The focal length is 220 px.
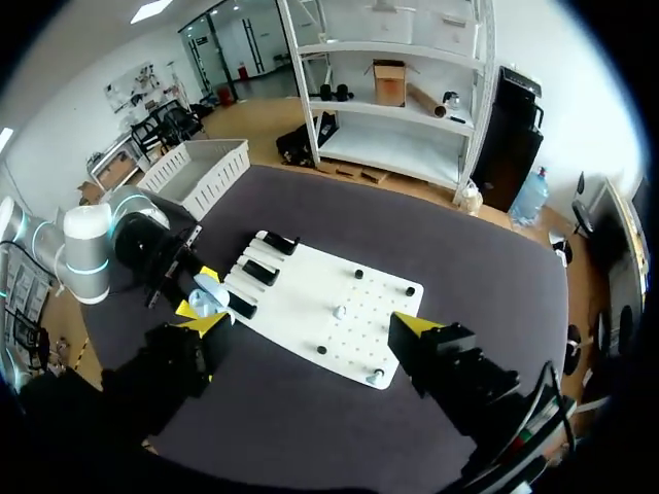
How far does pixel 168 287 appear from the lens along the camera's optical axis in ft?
0.74

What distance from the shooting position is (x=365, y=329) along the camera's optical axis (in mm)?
268

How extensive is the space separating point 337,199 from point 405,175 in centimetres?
131.9

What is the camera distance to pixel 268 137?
223.5cm

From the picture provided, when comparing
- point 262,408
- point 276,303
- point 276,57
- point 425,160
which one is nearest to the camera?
point 262,408

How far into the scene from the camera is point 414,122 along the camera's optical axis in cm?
147.9

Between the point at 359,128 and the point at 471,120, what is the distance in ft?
3.36

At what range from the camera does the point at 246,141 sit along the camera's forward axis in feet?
1.63

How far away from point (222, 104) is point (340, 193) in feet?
15.17

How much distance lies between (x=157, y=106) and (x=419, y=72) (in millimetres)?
4383

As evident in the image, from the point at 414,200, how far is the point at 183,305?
42.3 centimetres

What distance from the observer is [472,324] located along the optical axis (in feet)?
0.80

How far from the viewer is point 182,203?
1.274 feet

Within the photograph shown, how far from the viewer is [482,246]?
12.35 inches

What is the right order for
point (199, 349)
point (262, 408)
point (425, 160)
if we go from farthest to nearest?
point (425, 160)
point (262, 408)
point (199, 349)

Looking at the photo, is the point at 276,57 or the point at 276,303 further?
the point at 276,57

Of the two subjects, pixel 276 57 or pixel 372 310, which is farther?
pixel 276 57

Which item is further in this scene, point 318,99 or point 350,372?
point 318,99

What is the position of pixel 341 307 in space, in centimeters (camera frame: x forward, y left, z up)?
(25.8, -3.0, -8.3)

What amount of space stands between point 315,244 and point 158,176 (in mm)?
604

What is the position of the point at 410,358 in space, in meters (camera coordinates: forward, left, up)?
(0.080, -0.042, -0.053)

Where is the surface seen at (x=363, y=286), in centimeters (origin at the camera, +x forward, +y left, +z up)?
(30.5, -6.8, -6.8)

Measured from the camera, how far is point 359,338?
0.26 meters
